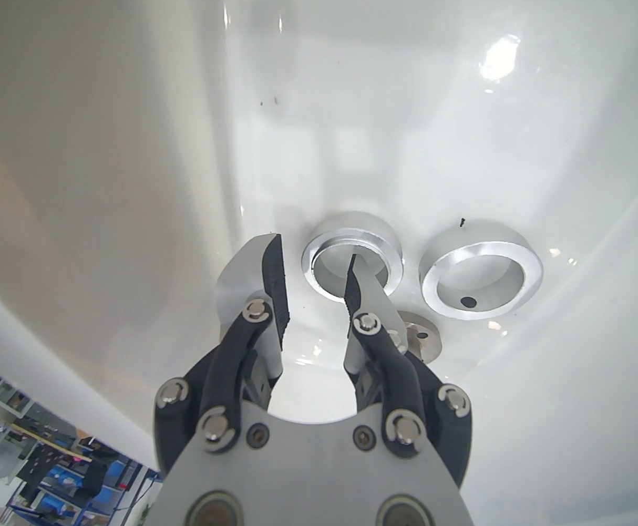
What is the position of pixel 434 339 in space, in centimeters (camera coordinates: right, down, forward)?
(7.1, 4.7, 15.6)

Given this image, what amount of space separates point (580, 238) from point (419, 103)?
0.097m

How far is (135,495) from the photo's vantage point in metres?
3.073

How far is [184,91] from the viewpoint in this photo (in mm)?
92

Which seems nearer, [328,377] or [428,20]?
[428,20]

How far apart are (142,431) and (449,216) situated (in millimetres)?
154

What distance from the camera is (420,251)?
5.00 inches

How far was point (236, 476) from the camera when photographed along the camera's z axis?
52 mm

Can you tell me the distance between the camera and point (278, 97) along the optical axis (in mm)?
94

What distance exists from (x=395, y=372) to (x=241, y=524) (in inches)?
2.01

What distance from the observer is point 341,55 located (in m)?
0.083

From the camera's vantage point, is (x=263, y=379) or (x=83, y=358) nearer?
(x=83, y=358)

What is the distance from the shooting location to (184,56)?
8.5cm

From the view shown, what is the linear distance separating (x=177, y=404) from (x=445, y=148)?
0.125 m

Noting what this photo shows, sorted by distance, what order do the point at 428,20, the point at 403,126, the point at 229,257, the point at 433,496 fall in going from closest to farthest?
the point at 433,496, the point at 428,20, the point at 403,126, the point at 229,257

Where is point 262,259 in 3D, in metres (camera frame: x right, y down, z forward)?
(-0.023, -0.001, 0.100)

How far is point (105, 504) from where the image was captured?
3.181 meters

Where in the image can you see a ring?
[319, 247]
